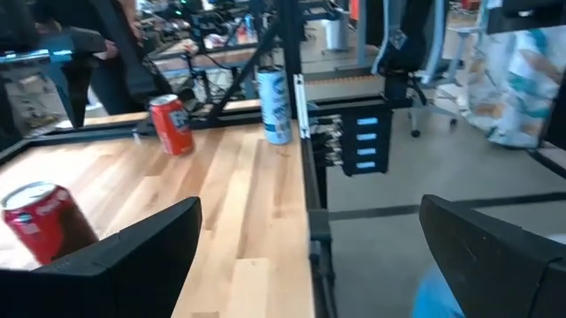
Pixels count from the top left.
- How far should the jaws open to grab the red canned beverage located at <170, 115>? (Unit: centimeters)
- 6.6 centimeters
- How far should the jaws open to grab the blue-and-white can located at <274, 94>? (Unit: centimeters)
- 5.8 centimeters
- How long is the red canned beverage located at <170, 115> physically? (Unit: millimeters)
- 126 millimeters
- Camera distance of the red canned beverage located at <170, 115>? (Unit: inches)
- 22.9 inches
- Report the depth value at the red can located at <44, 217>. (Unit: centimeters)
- 32.0 centimeters
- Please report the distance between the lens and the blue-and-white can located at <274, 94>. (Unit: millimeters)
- 564 millimeters
